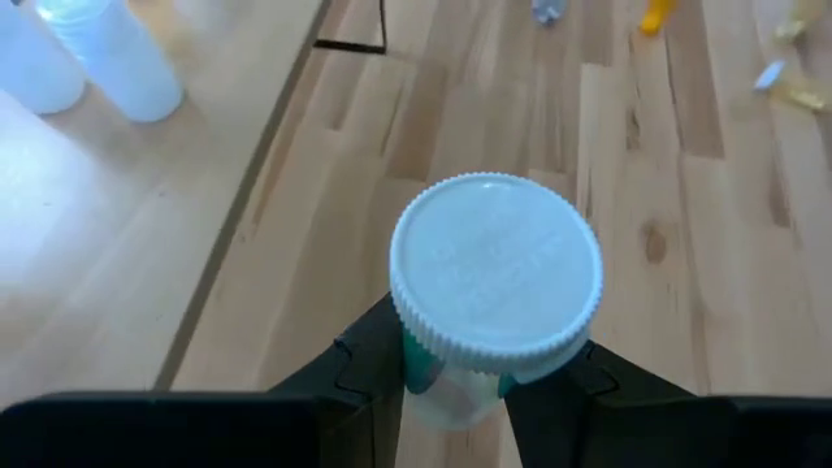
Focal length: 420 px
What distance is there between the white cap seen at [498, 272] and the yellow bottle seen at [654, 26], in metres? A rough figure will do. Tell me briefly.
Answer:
Somewhere around 0.51 metres.
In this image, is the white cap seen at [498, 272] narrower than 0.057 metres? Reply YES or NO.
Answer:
YES
